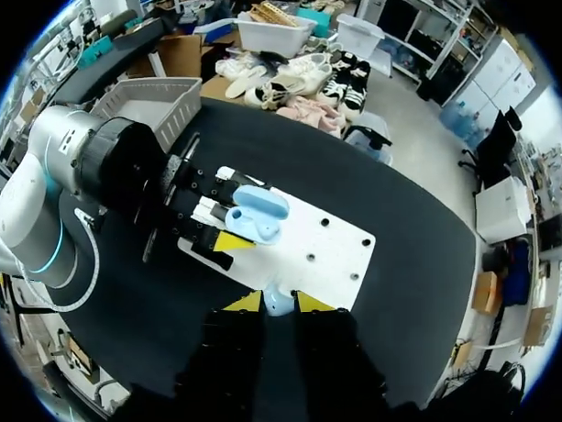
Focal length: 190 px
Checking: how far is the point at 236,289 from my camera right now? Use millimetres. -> That's 272mm.
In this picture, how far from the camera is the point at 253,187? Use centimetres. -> Maybe 15.7cm.
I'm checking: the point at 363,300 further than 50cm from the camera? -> no
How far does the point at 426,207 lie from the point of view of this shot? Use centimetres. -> About 35.1cm.
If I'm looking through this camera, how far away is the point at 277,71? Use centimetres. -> It's 71.1cm away.
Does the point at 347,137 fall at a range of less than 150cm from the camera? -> yes
